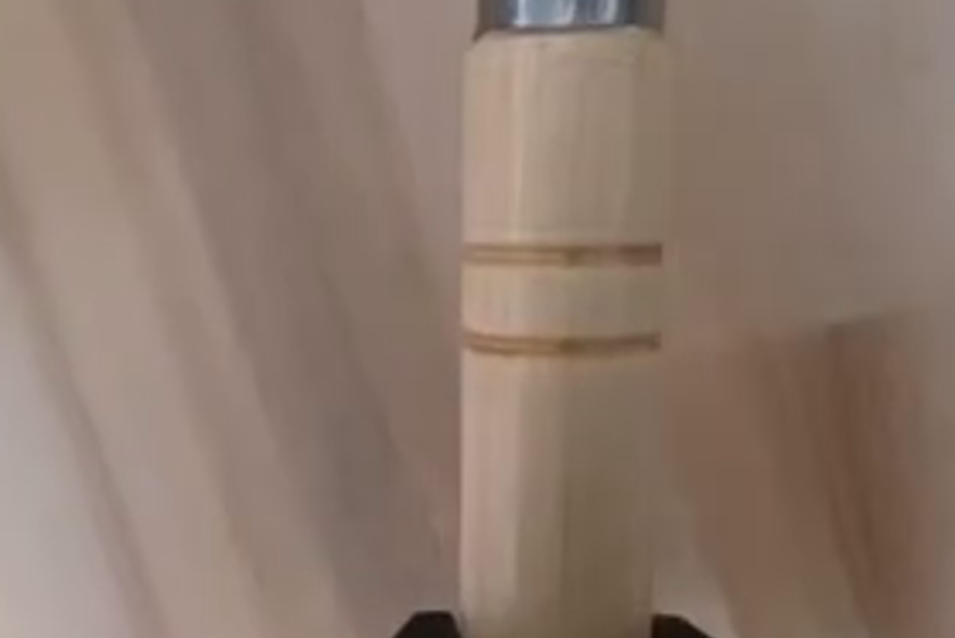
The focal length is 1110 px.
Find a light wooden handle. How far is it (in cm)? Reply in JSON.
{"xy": [567, 87], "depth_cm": 8.2}
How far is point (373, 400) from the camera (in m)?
0.125
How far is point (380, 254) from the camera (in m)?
0.119
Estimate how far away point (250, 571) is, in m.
0.135
